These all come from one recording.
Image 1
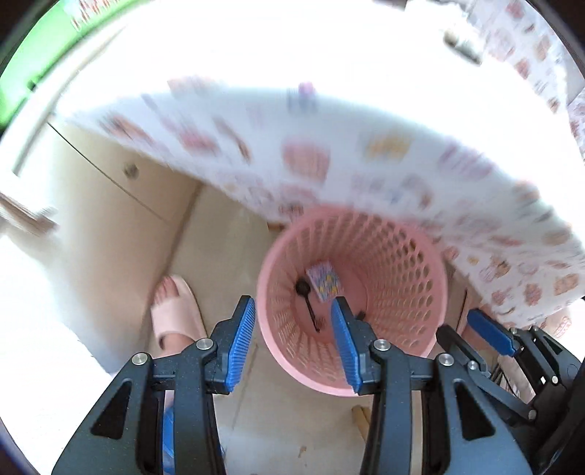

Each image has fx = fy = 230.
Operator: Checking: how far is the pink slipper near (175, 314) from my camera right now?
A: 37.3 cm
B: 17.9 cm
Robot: A
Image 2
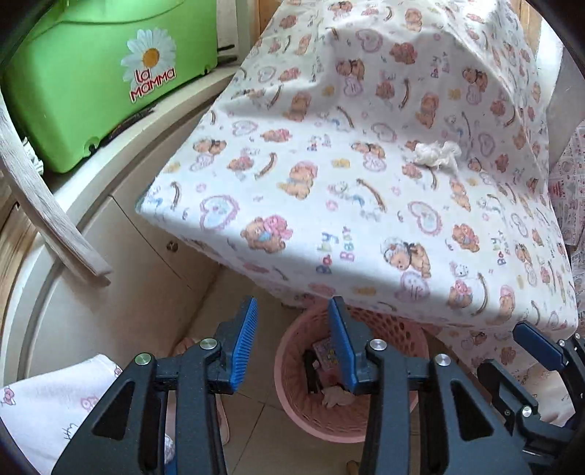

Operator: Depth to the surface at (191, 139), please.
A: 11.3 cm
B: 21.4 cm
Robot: B
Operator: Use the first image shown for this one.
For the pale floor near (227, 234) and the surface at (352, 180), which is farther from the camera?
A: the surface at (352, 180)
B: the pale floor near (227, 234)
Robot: B
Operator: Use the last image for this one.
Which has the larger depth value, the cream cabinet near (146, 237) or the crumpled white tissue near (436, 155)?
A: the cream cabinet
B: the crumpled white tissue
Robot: A
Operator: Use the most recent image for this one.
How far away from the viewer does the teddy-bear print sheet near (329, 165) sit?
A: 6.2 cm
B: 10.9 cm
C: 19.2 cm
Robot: C
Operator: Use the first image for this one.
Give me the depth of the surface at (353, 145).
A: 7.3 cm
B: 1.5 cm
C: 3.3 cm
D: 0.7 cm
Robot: A
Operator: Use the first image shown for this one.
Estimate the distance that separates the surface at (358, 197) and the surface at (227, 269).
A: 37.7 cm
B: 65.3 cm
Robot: A
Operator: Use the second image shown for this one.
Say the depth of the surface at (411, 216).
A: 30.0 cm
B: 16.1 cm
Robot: B
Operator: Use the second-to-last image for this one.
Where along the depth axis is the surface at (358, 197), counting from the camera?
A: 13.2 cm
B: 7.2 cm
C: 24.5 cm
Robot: A
